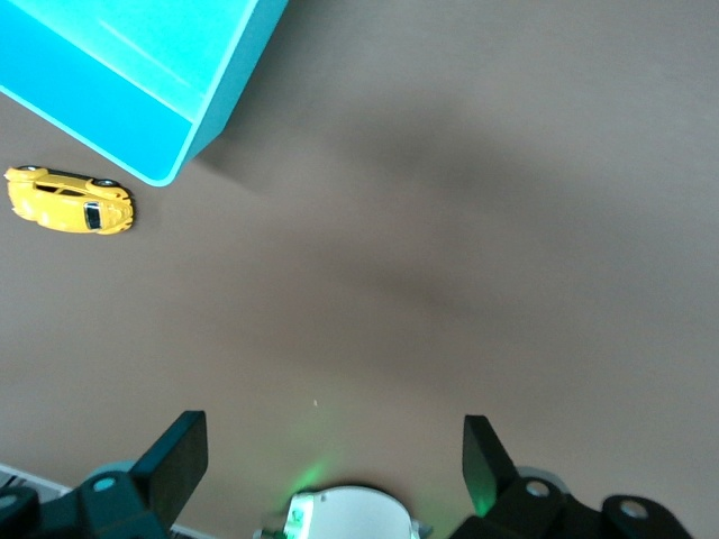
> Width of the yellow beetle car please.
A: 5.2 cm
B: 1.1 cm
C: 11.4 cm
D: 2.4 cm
A
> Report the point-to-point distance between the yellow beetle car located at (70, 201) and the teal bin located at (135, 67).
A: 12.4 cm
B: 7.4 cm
A
